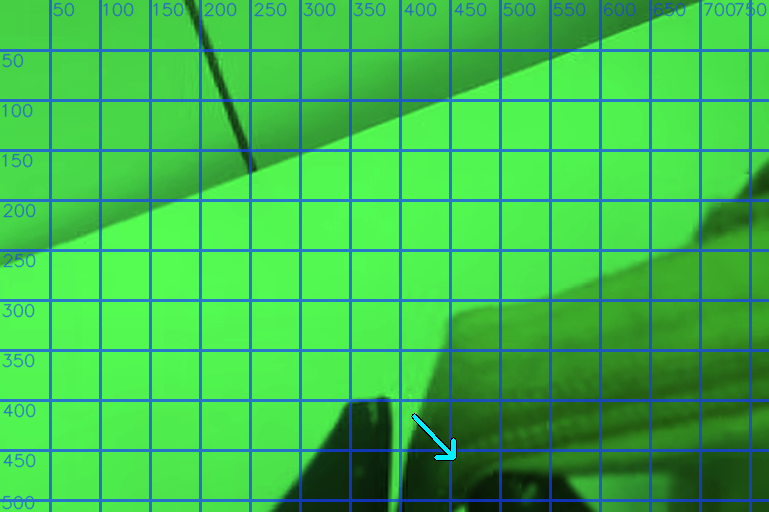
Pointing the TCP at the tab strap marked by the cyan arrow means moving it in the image up.
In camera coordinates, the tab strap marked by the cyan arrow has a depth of 9.6 centimeters.
